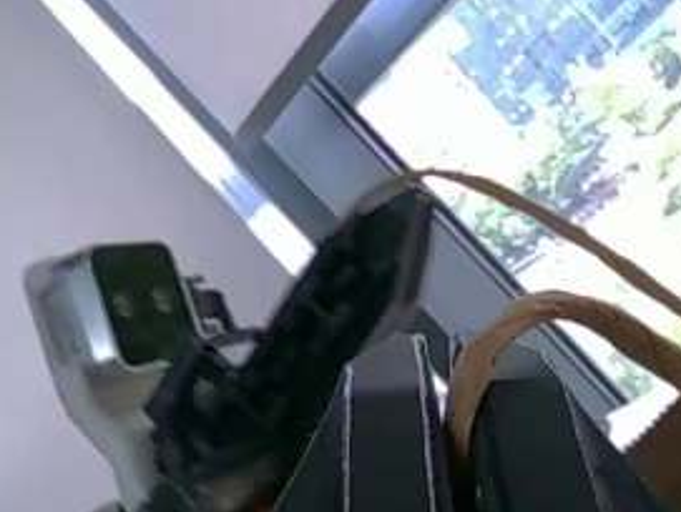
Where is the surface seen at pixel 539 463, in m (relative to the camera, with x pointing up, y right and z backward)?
(-0.015, 0.014, -0.072)

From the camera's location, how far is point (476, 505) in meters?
0.073

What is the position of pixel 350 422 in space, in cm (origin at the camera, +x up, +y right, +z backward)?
(-1.3, 0.1, -7.8)

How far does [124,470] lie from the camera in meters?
0.291

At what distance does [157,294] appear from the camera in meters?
0.307

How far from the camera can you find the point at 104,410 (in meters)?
0.295

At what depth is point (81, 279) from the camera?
30.0 centimetres

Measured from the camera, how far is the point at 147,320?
0.303 metres

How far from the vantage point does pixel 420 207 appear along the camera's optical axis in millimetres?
247

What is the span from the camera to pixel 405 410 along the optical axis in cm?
7.9

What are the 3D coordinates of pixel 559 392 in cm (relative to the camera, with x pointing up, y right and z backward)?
(-1.1, 1.8, -8.0)

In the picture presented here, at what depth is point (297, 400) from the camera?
27.0 centimetres
